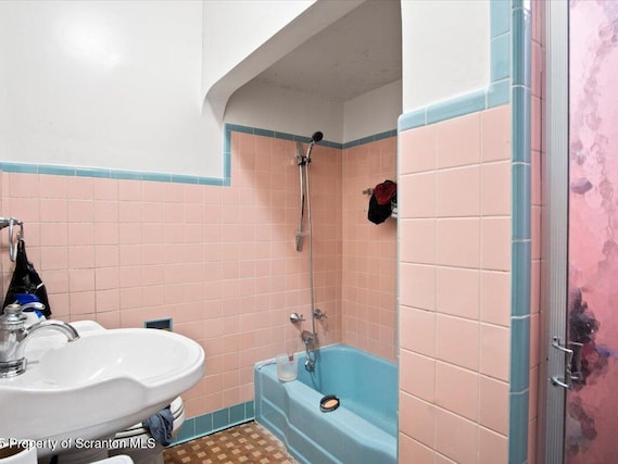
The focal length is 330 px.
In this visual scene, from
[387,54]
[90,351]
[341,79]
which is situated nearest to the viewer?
[90,351]

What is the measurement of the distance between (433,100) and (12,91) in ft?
5.90

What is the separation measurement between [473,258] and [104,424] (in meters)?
0.96

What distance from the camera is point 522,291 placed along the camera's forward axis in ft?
2.50

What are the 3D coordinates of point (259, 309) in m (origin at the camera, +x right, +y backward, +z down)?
(-0.33, -2.22, 0.51)

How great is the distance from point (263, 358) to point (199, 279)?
2.33 feet

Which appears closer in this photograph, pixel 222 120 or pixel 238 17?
pixel 238 17

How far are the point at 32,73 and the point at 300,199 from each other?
5.15 feet

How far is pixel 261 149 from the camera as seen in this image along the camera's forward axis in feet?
7.31

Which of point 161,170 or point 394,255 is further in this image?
point 394,255

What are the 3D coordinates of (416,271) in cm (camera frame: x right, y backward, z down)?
(31, -95, 11)

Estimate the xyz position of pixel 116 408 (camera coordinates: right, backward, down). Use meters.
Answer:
(-0.45, -0.78, 0.41)

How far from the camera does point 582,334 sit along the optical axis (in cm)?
80

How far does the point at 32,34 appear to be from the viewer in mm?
1545

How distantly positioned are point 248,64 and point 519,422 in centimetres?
170

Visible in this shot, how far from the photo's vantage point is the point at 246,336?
7.13 ft

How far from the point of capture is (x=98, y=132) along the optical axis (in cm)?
170

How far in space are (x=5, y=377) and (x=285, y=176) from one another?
5.79 feet

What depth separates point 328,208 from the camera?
8.42ft

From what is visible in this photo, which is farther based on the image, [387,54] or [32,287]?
[387,54]

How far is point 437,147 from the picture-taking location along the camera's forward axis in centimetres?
89

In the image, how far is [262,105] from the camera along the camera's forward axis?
2.24m

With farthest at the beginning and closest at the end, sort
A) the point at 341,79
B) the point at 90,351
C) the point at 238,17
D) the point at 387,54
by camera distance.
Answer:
the point at 341,79 > the point at 387,54 > the point at 238,17 > the point at 90,351
